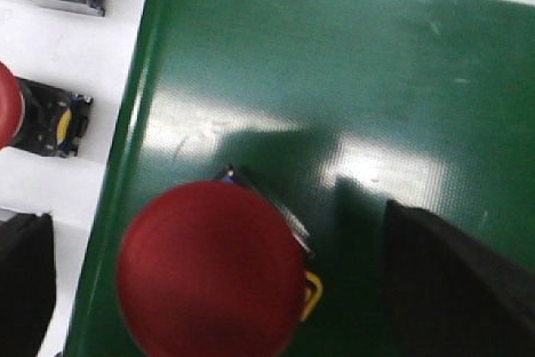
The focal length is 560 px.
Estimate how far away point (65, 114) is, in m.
0.229
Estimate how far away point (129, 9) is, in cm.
26.7
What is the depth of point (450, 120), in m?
0.178
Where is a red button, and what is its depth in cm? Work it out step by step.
Position in the image: (210, 279)
Endpoints: (117, 282), (304, 282)
Apparent span = 304 − 117 = 187 px
Physical span ≈ 3.7 cm
Depth = focal length × physical span ÷ apparent span = 560 × 3.7 ÷ 187 = 11.1 cm
